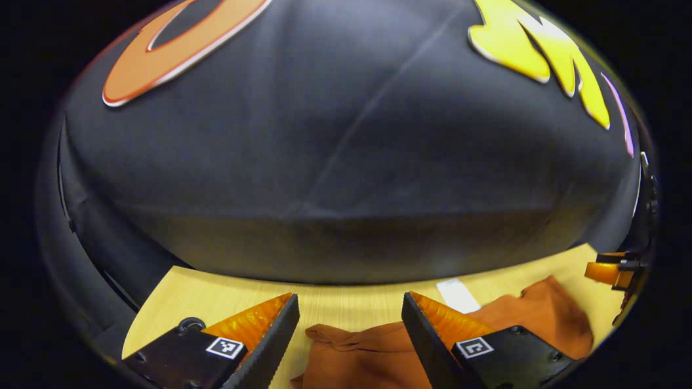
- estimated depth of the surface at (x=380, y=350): 18 cm
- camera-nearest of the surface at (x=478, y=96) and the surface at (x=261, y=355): The surface at (x=261, y=355)
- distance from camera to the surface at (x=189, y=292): 24 cm
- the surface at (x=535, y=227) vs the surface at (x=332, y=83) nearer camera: The surface at (x=332, y=83)
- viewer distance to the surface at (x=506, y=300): 21 cm
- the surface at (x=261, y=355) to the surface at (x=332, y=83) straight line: 19 cm
